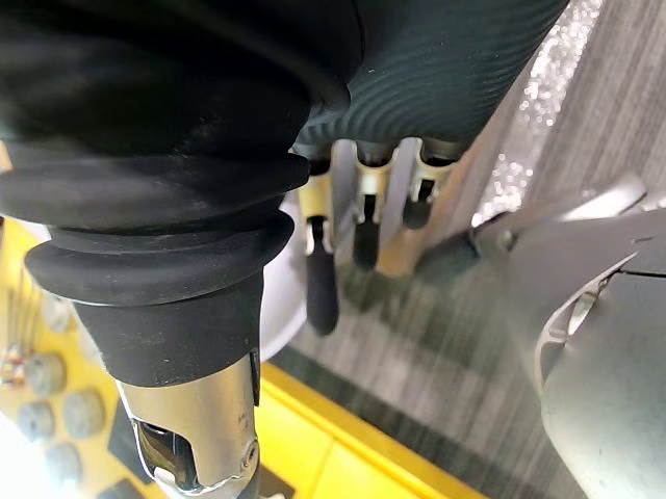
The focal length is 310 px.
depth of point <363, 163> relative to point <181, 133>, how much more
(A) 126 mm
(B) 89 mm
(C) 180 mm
B

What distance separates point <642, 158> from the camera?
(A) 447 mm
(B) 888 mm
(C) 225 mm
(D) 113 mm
A

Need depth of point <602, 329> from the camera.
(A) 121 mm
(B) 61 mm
A

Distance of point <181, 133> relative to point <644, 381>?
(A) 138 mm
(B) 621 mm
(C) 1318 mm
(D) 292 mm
A

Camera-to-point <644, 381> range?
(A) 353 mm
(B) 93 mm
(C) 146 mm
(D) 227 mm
B

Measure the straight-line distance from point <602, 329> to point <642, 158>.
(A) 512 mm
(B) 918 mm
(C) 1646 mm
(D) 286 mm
A

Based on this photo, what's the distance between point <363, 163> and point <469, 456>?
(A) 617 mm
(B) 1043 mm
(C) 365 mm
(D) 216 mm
A

